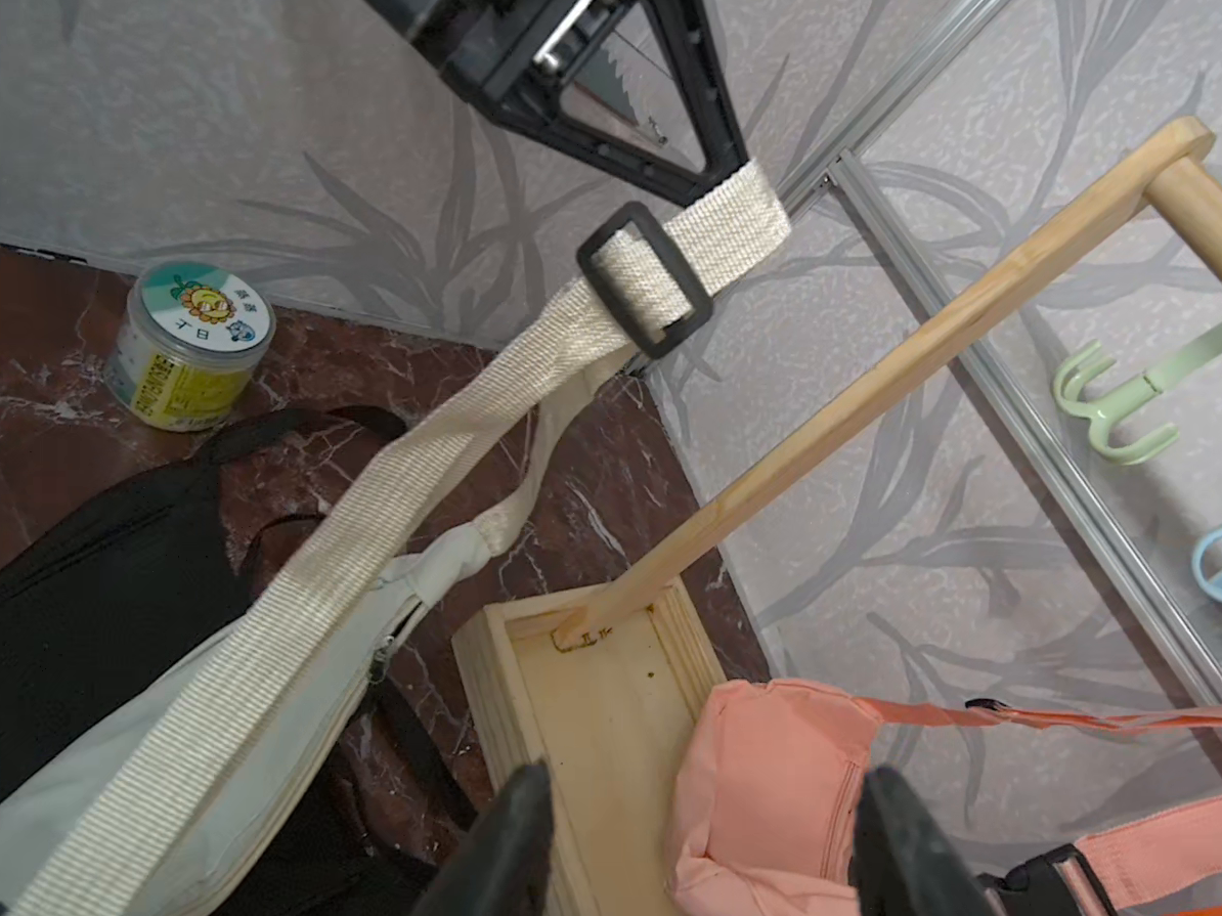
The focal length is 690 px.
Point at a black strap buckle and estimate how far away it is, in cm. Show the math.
Location: (629, 316)
Endpoints: (602, 224), (687, 337)
Apparent size = √((687 - 602)² + (337 - 224)²) = 141 px
Real size ≈ 3.7 cm
Distance = focal length × real size / apparent size = 690 × 3.7 / 141 = 18.1 cm
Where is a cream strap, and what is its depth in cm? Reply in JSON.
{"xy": [574, 347], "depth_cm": 19.5}
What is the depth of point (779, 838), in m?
0.533
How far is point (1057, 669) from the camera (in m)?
0.667
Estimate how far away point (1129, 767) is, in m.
0.624
